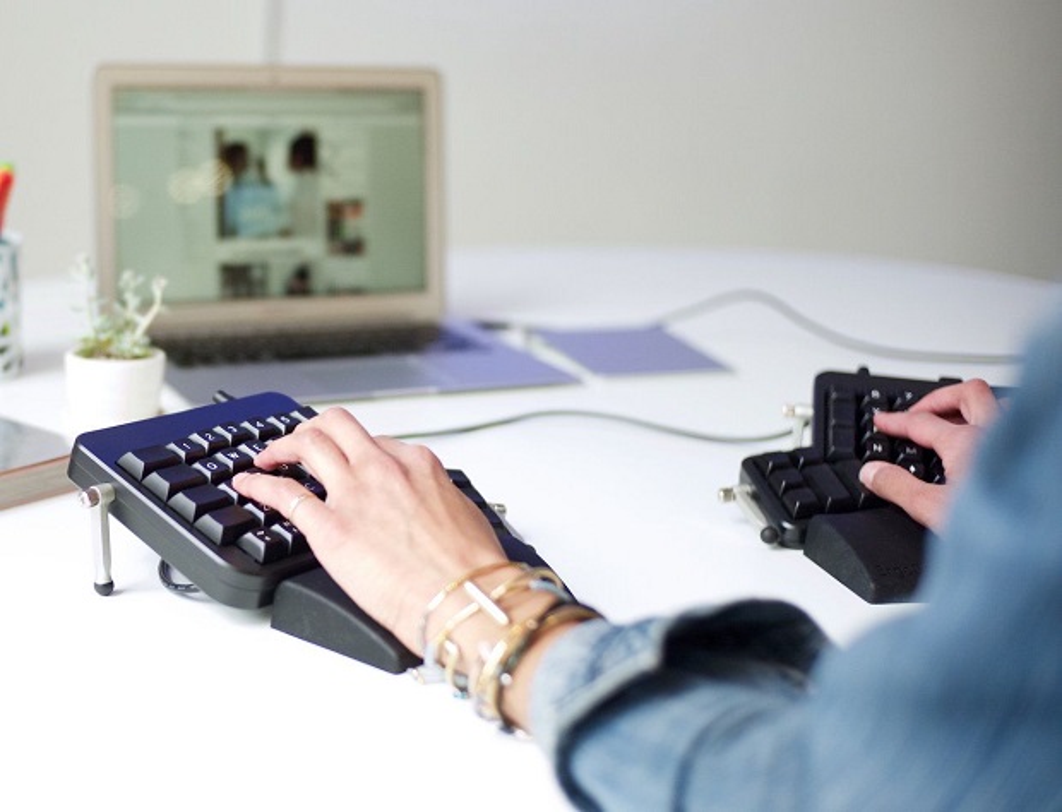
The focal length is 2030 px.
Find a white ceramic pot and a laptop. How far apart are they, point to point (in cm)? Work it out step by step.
White ceramic pot: at (112, 391), depth ≈ 136.9 cm
Laptop: at (290, 230), depth ≈ 179.0 cm
Gap across the image ≈ 16.1 cm
Depth gap = 179.0 - 136.9 = 42.1 cm
Distance = sqrt(gap across the image^2 + depth gap^2) = sqrt(16.1^2 + 42.1^2) = 45.1 cm
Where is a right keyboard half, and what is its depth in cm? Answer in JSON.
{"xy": [836, 492], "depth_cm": 122.0}
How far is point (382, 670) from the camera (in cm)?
104.1
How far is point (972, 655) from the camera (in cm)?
76.7
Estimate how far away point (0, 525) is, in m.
1.224
